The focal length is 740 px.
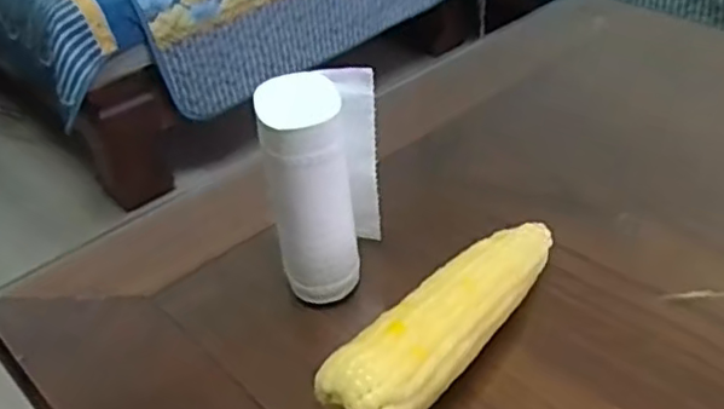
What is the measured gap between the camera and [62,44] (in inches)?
45.44

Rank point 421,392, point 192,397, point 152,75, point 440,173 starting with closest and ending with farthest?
point 421,392
point 192,397
point 440,173
point 152,75

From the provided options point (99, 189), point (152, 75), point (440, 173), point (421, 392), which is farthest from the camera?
point (99, 189)

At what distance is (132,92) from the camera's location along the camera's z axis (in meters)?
1.301

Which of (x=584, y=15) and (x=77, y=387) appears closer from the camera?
(x=77, y=387)

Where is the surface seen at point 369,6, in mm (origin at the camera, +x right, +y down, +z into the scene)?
(15, -405, 1520)

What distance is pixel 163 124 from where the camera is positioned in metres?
1.366

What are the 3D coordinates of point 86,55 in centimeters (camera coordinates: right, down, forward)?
(-43.2, -23.4, 117.1)

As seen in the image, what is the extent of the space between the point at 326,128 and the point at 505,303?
0.155m

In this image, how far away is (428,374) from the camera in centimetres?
40.8

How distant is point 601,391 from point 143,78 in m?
1.060

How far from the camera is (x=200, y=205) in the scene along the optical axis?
619mm

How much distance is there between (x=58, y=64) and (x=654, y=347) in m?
1.002

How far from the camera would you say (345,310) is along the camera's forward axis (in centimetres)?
51.5

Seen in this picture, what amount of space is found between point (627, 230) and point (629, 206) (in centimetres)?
2.7

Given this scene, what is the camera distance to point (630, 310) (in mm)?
484

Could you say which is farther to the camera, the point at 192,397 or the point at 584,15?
the point at 584,15

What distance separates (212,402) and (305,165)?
0.157 m

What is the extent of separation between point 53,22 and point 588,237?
0.932 m

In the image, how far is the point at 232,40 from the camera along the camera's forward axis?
1.346m

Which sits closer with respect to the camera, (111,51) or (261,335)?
(261,335)

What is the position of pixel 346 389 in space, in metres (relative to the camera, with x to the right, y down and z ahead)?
(-0.008, 0.097, 0.393)

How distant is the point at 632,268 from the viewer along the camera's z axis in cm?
51.9
